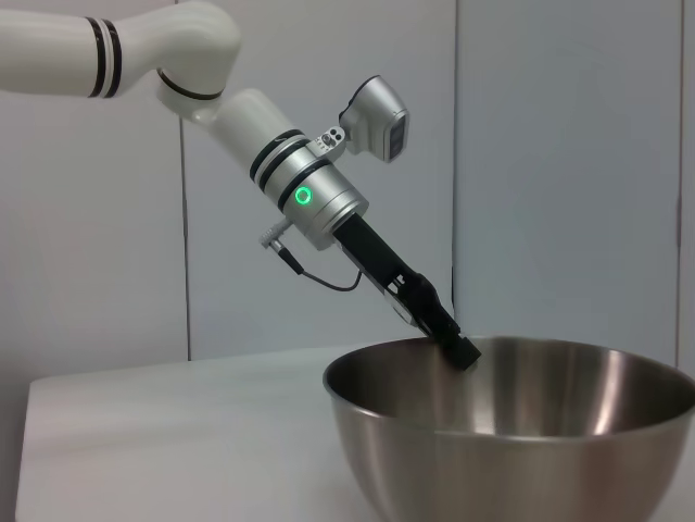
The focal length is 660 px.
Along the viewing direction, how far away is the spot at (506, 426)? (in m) I'd estimate 0.518 meters.
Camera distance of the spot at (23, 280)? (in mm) Looks like 782 millimeters.
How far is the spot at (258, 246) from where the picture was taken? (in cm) Somewhere near 88.9 centimeters.
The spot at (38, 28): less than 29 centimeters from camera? No.
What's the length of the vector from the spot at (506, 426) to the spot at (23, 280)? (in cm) Best guess: 58.4 centimeters.
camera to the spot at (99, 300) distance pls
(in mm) Close to 816 millimeters.
